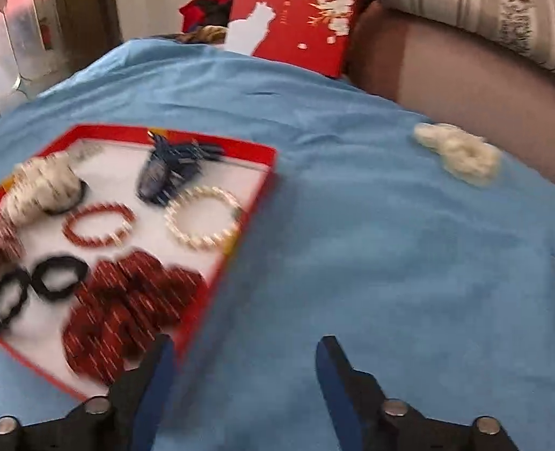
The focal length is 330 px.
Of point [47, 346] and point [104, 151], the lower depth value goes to point [47, 346].
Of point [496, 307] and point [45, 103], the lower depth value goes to point [496, 307].
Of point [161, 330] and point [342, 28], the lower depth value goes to point [161, 330].
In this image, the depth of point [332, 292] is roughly 23 centimeters.
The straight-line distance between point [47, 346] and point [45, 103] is 50 centimeters.
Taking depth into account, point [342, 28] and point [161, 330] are 53 centimeters apart.
